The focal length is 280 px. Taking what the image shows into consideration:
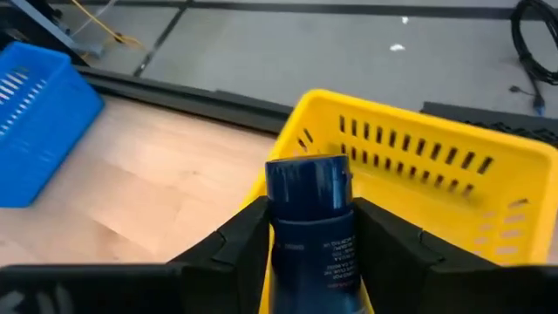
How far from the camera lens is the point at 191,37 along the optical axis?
1788 millimetres

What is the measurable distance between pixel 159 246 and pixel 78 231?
3.40 inches

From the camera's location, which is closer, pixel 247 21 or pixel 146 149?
pixel 146 149

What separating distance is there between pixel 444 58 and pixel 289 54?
0.70 meters

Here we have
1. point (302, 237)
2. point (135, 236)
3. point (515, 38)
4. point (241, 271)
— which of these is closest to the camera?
point (241, 271)

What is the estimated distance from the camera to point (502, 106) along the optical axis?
3.284 ft

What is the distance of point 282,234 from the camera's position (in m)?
0.09

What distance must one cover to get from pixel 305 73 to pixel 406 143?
126.7 cm

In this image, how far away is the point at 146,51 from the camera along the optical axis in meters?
1.87

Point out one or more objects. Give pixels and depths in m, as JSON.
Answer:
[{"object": "yellow tray", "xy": [410, 166], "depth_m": 0.155}, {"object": "dark blue tube", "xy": [307, 188], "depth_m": 0.086}]

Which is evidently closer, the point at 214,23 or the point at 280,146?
the point at 280,146

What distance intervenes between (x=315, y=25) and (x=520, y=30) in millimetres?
856

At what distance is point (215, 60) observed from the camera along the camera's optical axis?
160.3 cm

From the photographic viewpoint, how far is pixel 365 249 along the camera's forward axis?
0.09m

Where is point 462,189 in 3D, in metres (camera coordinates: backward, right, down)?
(-0.148, 0.095, 0.015)

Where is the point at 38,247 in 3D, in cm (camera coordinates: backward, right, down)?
(-24.2, -20.9, 7.5)

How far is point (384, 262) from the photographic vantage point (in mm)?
77

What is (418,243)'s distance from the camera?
68 mm
